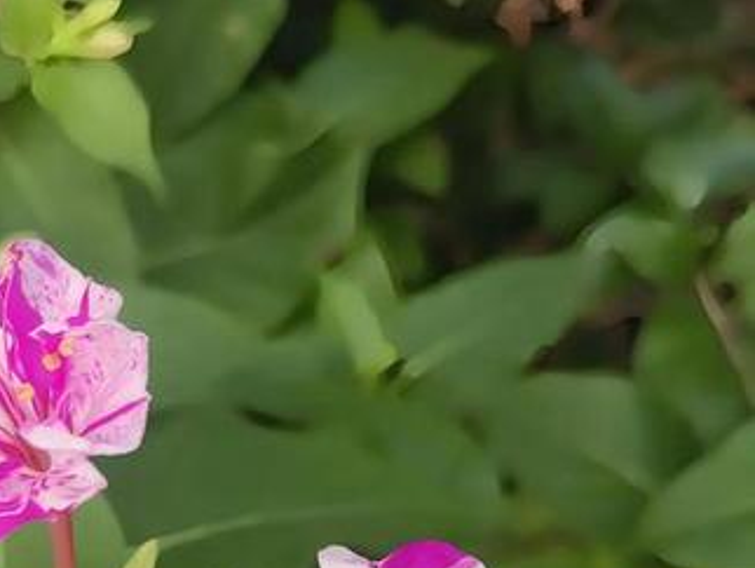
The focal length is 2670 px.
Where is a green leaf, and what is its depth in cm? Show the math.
Position in the image: (298, 501)
Opposite edges: (125, 529), (491, 468)
Span in pixels = sqrt((491 - 125)^2 + (529 - 468)^2) = 371 px
Physical span ≈ 3.7 cm
Distance = focal length * physical span / span in pixels = 2670 * 3.7 / 371 = 26.6 cm
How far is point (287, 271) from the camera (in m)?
0.295
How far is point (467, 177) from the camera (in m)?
0.332
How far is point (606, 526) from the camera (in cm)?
28.0
